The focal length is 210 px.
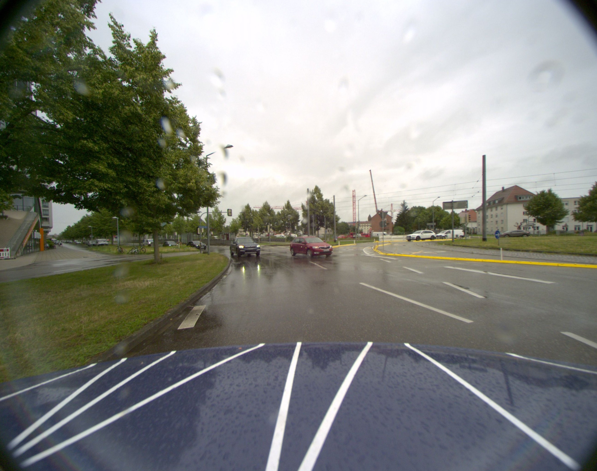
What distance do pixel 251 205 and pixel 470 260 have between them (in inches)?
2852

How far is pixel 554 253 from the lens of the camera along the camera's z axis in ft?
32.4

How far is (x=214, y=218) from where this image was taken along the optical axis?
45428 millimetres

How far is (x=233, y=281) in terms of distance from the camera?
7976 millimetres

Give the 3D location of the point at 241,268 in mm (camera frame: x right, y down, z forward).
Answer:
(-4663, 2451, 16735)

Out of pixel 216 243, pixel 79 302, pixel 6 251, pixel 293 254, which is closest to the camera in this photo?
pixel 79 302

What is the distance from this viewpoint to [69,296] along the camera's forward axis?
22.4 feet

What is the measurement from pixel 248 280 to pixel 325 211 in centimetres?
4841

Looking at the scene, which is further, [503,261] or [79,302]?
[503,261]

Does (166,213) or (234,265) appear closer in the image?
(234,265)

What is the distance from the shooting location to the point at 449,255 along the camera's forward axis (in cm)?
1206

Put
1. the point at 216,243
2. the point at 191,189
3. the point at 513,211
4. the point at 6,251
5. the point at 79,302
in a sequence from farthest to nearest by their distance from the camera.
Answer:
the point at 513,211
the point at 216,243
the point at 6,251
the point at 191,189
the point at 79,302

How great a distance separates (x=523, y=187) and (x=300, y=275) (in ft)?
358

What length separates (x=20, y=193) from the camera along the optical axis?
728cm

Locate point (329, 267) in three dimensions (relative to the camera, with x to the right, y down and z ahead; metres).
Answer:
(1.41, 1.41, 9.88)

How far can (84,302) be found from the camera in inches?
233

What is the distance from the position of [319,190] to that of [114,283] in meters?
52.4

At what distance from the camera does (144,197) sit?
7.20m

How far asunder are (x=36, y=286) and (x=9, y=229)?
30438 millimetres

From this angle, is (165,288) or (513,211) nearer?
(165,288)

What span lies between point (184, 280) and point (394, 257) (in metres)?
10.9

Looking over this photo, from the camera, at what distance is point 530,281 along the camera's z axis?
19.4ft

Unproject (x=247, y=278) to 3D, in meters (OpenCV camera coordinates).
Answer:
(-2.09, 1.63, 8.43)
